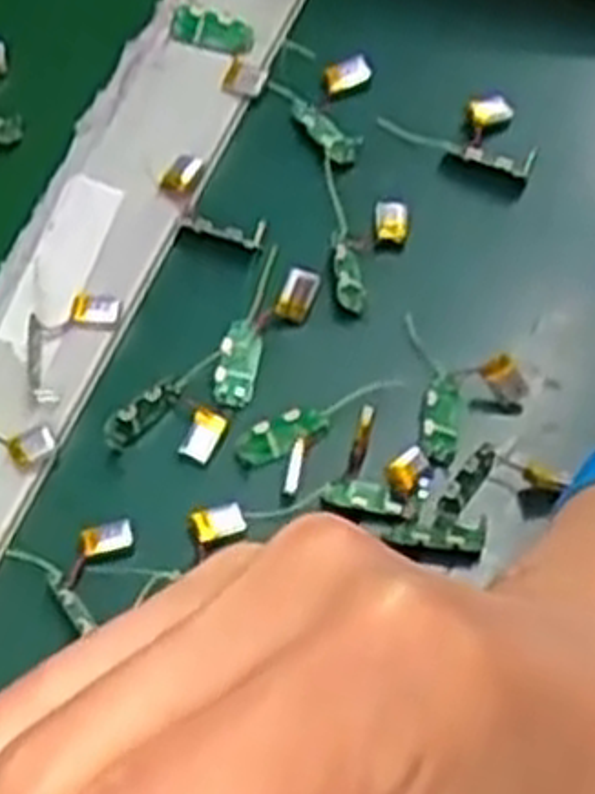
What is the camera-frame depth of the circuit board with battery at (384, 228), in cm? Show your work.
Edge pixels: (329, 158), (338, 313)
True size across the view ≈ 4.9 cm
Size in the image = √((338 - 329)² + (313 - 158)²) = 155 px
Focal length ≈ 1350 px
Depth = focal length × true size / size in the image = 1350 × 4.9 / 155 = 42.7 cm
